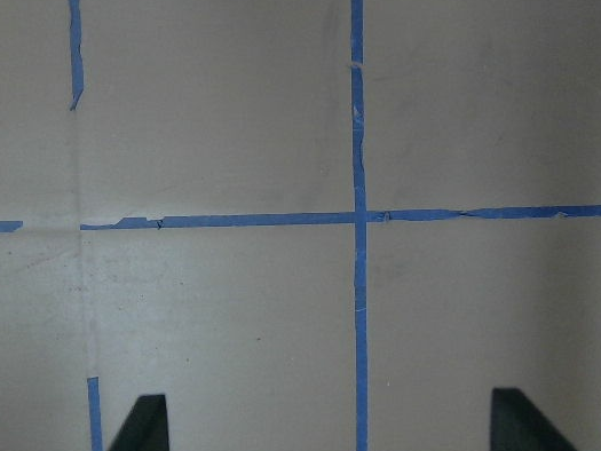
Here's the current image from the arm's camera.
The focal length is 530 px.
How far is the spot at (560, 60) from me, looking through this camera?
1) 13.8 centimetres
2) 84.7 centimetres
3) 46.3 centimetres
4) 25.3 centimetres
3) 46.3 centimetres

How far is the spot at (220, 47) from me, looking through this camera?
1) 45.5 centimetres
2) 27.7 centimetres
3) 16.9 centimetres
1) 45.5 centimetres

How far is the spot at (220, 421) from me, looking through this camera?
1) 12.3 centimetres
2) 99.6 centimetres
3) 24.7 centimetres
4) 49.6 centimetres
4) 49.6 centimetres

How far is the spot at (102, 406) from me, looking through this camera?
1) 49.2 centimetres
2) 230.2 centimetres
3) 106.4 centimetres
1) 49.2 centimetres

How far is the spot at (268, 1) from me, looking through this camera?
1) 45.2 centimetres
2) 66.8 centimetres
1) 45.2 centimetres

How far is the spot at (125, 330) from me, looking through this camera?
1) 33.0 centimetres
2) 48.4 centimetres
2) 48.4 centimetres

